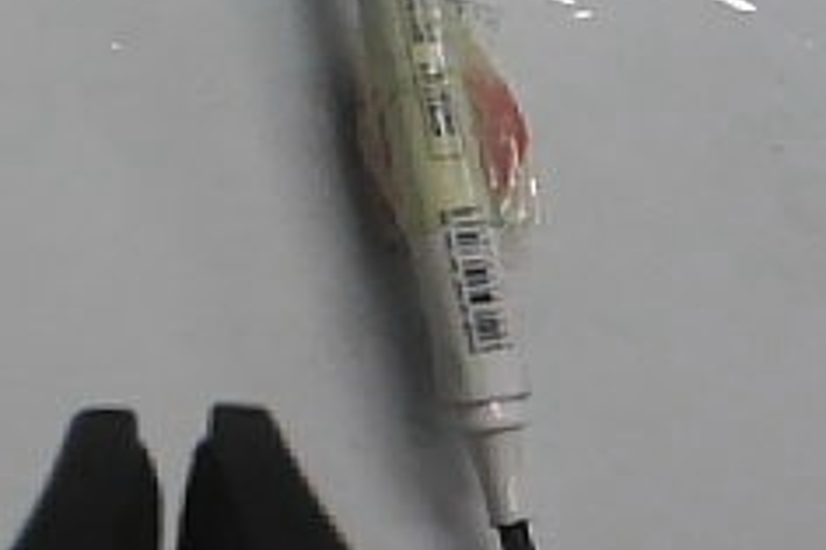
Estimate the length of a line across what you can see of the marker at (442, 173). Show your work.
Physical span ≈ 1.5 cm
Endpoints: (393, 185), (481, 165)
Apparent span = √((481 - 393)² + (185 - 165)²) = 90 px
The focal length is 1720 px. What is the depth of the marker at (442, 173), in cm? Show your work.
Distance from the camera = focal length · physical span / apparent span = 1720 · 1.5 / 90 = 28.7 cm
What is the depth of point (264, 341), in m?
0.300
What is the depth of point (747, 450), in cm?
30.0
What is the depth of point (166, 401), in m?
0.295
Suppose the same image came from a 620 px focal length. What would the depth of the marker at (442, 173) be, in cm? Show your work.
Distance from the camera = focal length · physical span / apparent span = 620 · 1.5 / 90 = 10.3 cm
